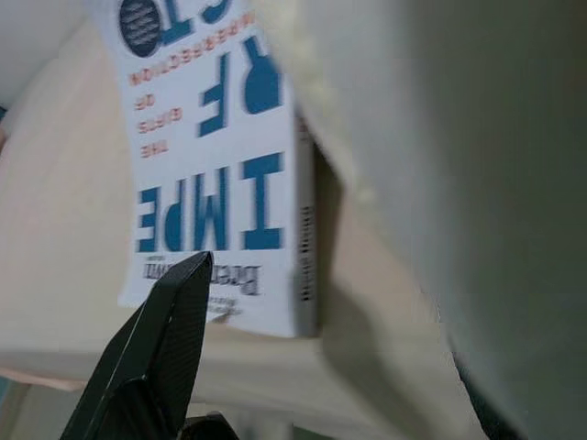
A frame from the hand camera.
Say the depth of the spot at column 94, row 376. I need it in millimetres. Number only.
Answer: 71
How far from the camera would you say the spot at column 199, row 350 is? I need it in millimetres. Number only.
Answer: 93
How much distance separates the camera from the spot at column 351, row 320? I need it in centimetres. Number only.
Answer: 12.8
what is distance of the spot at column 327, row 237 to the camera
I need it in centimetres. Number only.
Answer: 13.9
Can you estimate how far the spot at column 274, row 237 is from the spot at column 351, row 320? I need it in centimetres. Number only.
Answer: 4.0
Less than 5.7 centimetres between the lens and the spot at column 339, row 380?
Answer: No
